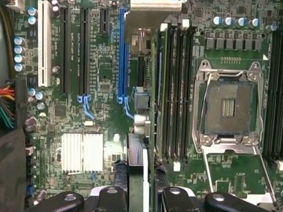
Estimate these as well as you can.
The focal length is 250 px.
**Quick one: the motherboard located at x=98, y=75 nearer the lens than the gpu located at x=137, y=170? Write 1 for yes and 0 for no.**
0

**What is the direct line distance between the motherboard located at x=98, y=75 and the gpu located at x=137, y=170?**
15 cm

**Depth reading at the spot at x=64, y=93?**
25 cm

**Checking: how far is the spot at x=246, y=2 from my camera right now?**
26 cm

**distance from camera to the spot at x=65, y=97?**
26 cm

